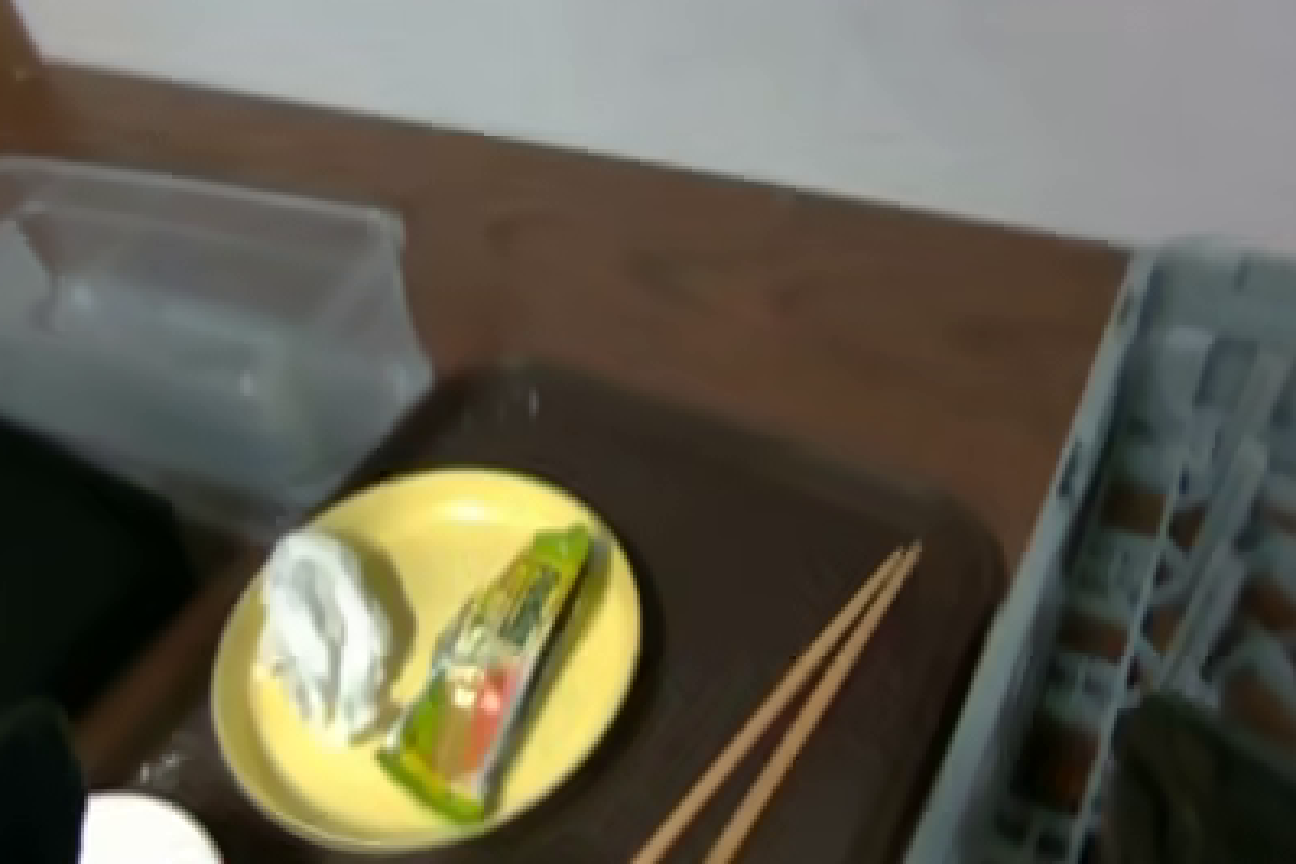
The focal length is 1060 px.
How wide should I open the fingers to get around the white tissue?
5.6 centimetres.
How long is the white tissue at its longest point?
8.6 centimetres.
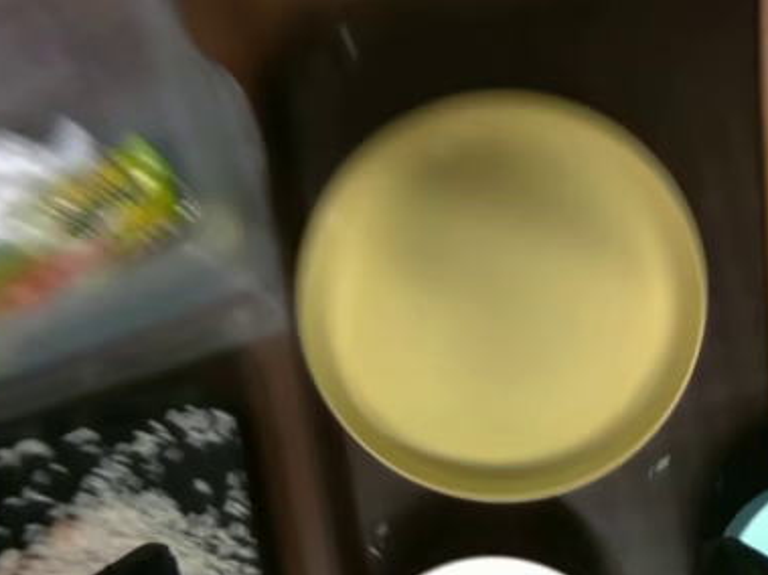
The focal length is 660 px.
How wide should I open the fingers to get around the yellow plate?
18.5 centimetres.
